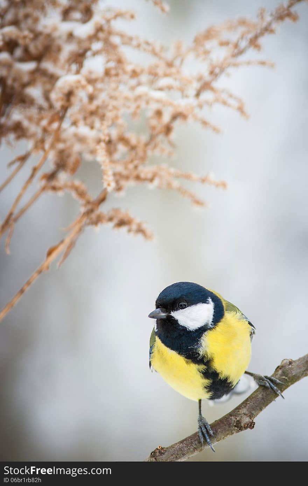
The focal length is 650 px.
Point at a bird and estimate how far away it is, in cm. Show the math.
Pixel: (202, 346)
Endpoints: (174, 283), (214, 451)
Span in pixels = sqrt((214 - 174)^2 + (451 - 283)^2) = 173 px
True span ≈ 9.4 cm
Distance from the camera = focal length * true span / span in pixels = 650 * 9.4 / 173 = 35.3 cm
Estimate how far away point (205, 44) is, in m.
0.399
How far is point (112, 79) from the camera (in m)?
0.373
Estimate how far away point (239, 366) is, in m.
0.358
